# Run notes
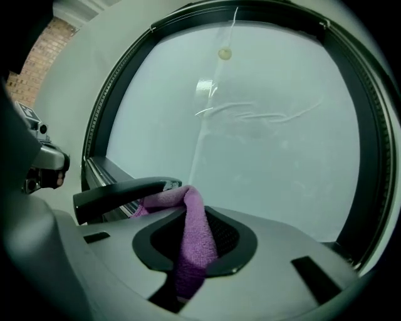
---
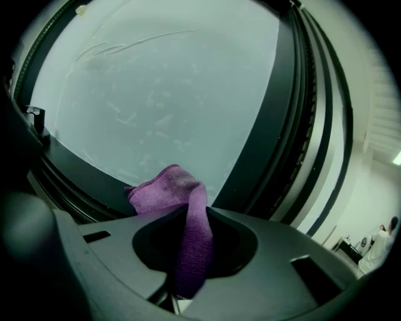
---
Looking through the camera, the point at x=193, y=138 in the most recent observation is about 12.8 centimeters away.
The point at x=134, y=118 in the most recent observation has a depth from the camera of 10.6 centimeters.
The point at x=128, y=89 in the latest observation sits 9.3 centimeters from the camera.
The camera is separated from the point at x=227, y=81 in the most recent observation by 11.4 centimeters.
